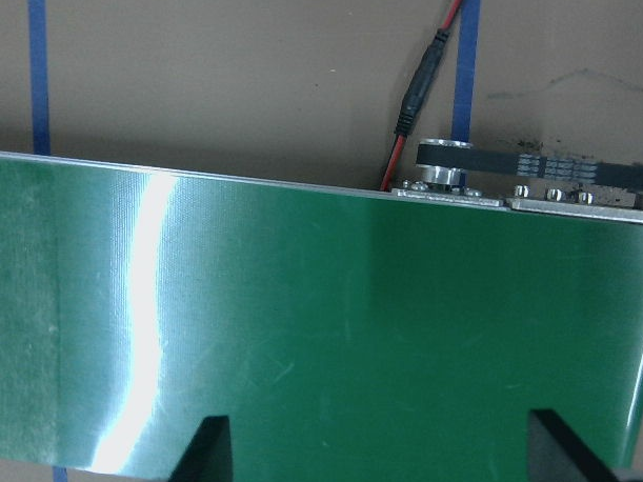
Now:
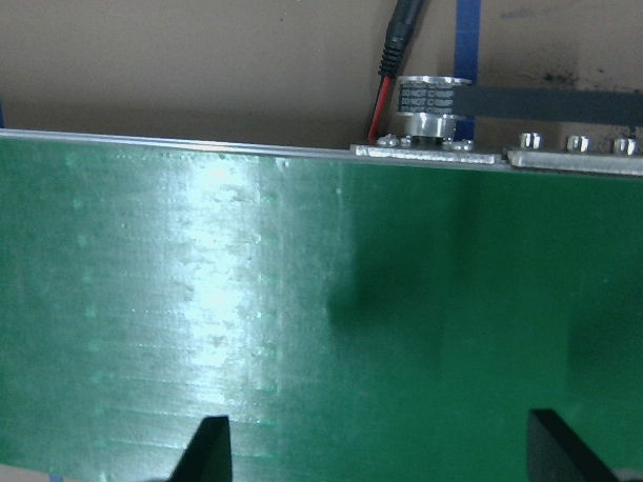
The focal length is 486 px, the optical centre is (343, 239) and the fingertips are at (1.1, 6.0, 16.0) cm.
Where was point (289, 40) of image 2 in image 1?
[321, 101]
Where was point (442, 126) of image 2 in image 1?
[451, 177]
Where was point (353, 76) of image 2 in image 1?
[371, 133]
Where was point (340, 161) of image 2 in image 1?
[376, 199]
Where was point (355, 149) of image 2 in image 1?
[396, 192]
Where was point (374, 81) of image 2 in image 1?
[389, 138]
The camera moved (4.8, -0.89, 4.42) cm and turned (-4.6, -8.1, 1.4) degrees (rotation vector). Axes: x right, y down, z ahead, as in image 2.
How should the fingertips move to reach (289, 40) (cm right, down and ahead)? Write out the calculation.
Same point in image 1: (321, 101)
Lens distortion: small
Corrected for the turn = (321, 101) rotated by (4.6, 8.1, -1.4) degrees = (386, 57)
Parallax in x = 386 - 289 = 97 px
Pixels from centre = 386 - 343 = 43 px
Depth = (focal length * move right - pixels from centre * move ahead) / parallax = (486 * 4.8 - 43 * 4.42) / 97 = (2332.8 - 190.06) / 97 = 2142.74 / 97 = 22.1 cm
Right of the camera = (x - centre x) * depth / focal length = (289 - 343) * 22.1 / 486 = -2.5 cm
Down from the camera = (y - centre y) * depth / focal length = (40 - 239) * 22.1 / 486 = -9.0 cm
From the fingertips = (right, down, depth) - fingertips = (-2.5, -9.0, 22.1) - (1.1, 6.0, 16.0) = (-3.6, -15.0, 6.1) cm
If I closed now, would that point be between the fingertips? no
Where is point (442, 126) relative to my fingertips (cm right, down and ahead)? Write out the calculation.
Same point in image 1: (451, 177)
Lens distortion: small
Corrected for the turn = (451, 177) rotated by (4.6, 8.1, -1.4) degrees = (526, 130)
Parallax in x = 526 - 442 = 84 px
Pixels from centre = 526 - 343 = 183 px
Depth = (focal length * move right - pixels from centre * move ahead) / parallax = (486 * 4.8 - 183 * 4.42) / 84 = (2332.8 - 808.86) / 84 = 1523.94 / 84 = 18.1 cm
Right of the camera = (x - centre x) * depth / focal length = (442 - 343) * 18.1 / 486 = 3.7 cm
Down from the camera = (y - centre y) * depth / focal length = (126 - 239) * 18.1 / 486 = -4.2 cm
From the fingertips = (right, down, depth) - fingertips = (3.7, -4.2, 18.1) - (1.1, 6.0, 16.0) = (2.6, -10.2, 2.1) cm
If I closed now, would that point be between the fingertips? no
